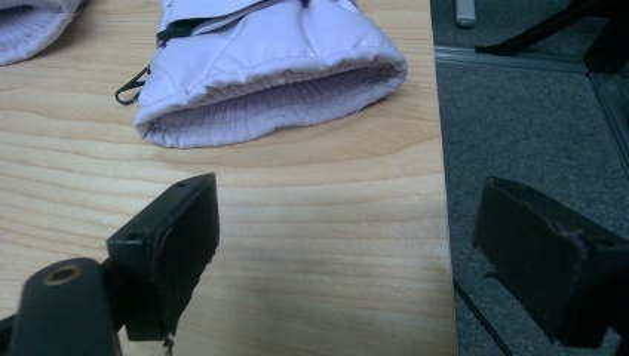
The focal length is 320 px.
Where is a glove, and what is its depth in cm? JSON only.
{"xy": [36, 18], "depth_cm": 18.0}
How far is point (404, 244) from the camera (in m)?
0.117
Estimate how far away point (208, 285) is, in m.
0.110
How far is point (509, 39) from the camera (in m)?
1.166
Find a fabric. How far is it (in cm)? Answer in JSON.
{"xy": [300, 63], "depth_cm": 12.6}
